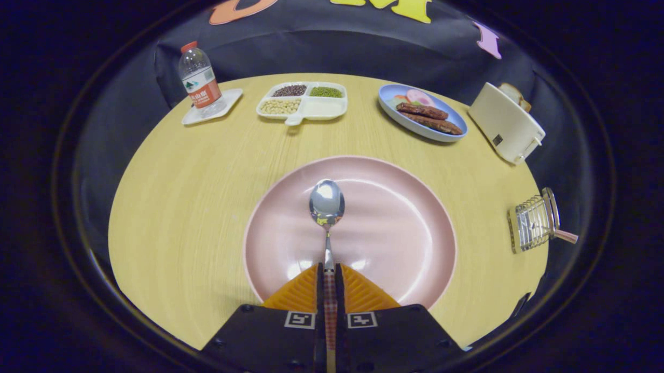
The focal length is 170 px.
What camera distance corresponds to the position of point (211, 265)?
137mm

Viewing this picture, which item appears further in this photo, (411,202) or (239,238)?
(411,202)

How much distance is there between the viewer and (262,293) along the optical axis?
107mm

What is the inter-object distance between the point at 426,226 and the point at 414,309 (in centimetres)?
13.2

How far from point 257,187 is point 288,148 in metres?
0.076

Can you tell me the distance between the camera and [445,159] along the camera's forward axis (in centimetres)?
24.6

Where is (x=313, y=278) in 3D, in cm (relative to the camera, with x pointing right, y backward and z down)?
(-1.4, -11.0, 7.7)

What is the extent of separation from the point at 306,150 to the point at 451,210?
0.222m

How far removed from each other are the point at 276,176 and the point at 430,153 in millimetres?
241

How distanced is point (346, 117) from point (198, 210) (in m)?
0.284

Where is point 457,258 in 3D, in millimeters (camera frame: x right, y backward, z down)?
(161, -158, 104)

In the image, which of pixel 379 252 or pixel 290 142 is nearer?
pixel 379 252

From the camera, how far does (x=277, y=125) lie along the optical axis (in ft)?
0.856

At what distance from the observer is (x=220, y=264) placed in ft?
0.461

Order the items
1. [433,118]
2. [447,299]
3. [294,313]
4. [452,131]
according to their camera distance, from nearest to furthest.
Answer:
[294,313], [447,299], [452,131], [433,118]

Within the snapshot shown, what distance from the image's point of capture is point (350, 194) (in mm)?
189

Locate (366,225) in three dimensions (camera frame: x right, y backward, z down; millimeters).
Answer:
(36, -172, 45)

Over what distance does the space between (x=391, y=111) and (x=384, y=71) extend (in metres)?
0.408

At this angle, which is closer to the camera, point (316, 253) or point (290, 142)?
point (316, 253)

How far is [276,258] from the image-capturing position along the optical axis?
0.141 meters

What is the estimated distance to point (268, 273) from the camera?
0.422 feet

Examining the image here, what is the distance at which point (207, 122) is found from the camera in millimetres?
269

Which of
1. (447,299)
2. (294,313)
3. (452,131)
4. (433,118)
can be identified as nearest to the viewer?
(294,313)
